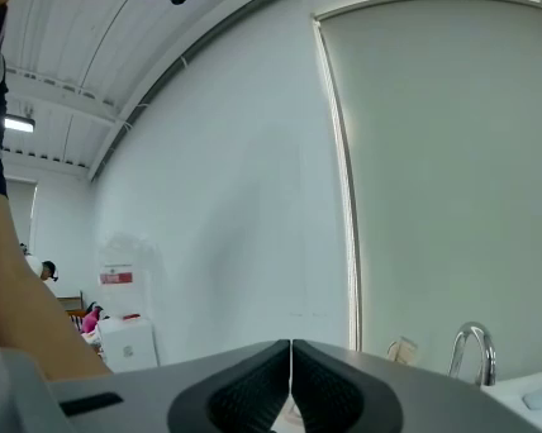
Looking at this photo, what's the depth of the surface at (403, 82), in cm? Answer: The surface at (403, 82) sits about 58.5 centimetres away.
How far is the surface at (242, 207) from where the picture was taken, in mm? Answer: Somewhere near 666 millimetres.
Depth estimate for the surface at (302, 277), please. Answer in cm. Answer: Around 49.7 centimetres.
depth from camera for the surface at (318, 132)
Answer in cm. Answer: 56.0 centimetres, roughly.
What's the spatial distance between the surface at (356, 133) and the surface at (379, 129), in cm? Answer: Around 8.5 centimetres.
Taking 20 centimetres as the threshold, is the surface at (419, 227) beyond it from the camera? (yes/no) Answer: Yes
